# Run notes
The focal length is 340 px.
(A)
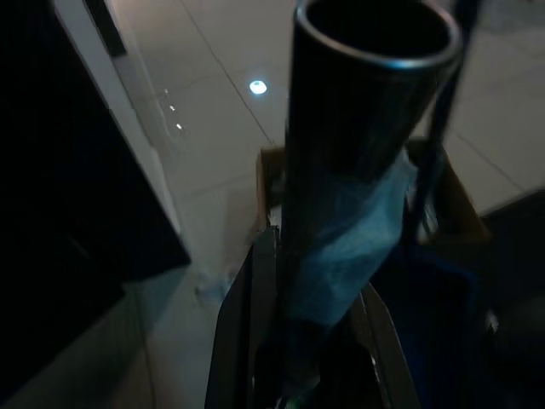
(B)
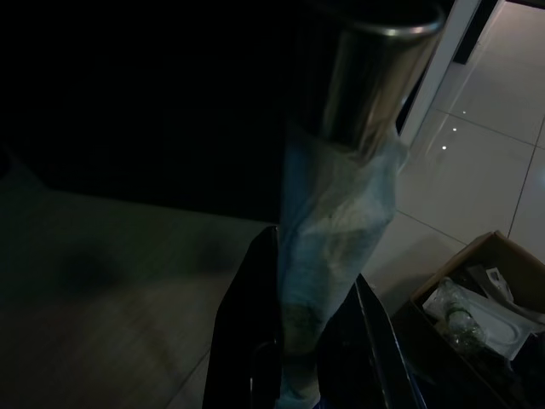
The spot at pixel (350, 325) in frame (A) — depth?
Approx. 68 millimeters
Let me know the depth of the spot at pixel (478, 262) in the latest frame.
Approx. 748 millimeters
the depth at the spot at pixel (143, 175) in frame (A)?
Approx. 586 millimeters
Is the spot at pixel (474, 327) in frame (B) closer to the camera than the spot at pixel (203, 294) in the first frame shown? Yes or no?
Yes
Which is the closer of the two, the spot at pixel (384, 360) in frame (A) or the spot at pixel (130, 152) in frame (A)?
The spot at pixel (384, 360) in frame (A)
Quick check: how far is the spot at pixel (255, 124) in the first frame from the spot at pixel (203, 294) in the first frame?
Approx. 526 millimeters
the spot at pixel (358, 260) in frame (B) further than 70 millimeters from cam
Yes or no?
No
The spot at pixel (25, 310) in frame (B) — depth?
Approx. 809 millimeters
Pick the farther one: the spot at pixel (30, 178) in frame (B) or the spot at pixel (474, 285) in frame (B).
The spot at pixel (30, 178) in frame (B)
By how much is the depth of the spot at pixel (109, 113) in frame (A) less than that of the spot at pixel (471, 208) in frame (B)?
463 millimeters
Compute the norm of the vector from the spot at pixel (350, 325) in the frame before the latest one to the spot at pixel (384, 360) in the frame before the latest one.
Approx. 9 millimeters
